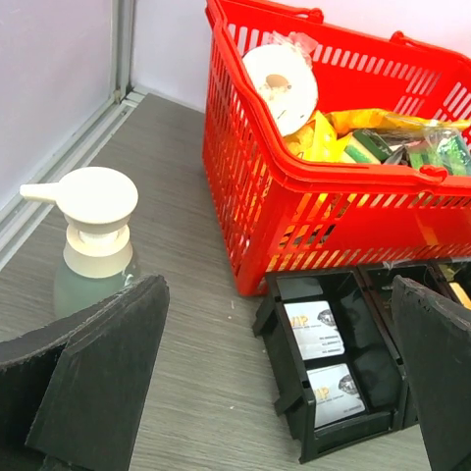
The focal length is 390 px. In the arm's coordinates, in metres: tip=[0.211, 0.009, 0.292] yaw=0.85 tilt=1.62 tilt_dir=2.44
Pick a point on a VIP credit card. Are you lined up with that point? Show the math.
VIP credit card: at (318, 338)
Going straight down, the gripper lands at: (180, 458)
Offset right in the picture ≈ 0.133 m
Offset up in the picture ≈ 0.130 m
Picture right, in the arm's axes = (cos(yaw), sin(yaw)) = (cos(0.85), sin(0.85)) = (0.660, 0.751)
Picture up, in the arm's axes = (-sin(yaw), cos(yaw)) = (-0.751, 0.660)
Move = offset right × picture right + offset up × picture up = 0.133 × (0.660, 0.751) + 0.130 × (-0.751, 0.660) = (-0.010, 0.186) m
New position = tip + move = (0.211, 0.009) + (-0.010, 0.186) = (0.201, 0.195) m
Length of the move = √((-0.010)² + 0.186²) = 0.186 m
Lined up (within 0.02 m)? 0.186 ≥ 0.02, so no
